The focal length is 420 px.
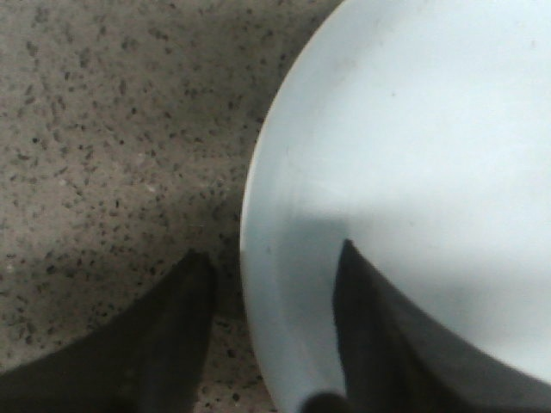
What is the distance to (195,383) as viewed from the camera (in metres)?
0.106

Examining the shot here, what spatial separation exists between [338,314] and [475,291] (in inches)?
1.79

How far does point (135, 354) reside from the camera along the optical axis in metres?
0.070

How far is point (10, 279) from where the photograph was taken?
12.6cm

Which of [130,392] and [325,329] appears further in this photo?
[325,329]

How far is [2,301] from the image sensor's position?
126 millimetres

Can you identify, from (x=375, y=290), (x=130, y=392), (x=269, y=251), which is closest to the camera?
(x=130, y=392)

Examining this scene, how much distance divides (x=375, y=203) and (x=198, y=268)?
0.191 feet

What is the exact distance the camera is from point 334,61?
0.392ft

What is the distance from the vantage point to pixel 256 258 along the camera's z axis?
12.2 cm

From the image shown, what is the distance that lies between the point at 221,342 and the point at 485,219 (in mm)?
90

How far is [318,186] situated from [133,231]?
58 mm

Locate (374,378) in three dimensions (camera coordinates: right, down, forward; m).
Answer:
(0.021, 0.040, 0.090)

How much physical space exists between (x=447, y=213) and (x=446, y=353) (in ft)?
0.217

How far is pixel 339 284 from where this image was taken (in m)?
0.123

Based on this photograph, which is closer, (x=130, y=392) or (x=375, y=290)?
(x=130, y=392)

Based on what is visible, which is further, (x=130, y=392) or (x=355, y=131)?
(x=355, y=131)

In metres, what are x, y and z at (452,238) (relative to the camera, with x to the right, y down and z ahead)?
(0.055, 0.016, 0.132)

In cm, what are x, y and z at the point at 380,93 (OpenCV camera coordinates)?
(3.2, -2.9, 13.0)

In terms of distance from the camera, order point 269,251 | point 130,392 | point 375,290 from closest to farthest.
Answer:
point 130,392 < point 375,290 < point 269,251

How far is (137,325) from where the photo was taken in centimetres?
8.0

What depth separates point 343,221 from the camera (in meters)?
0.130

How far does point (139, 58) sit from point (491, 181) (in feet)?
0.378
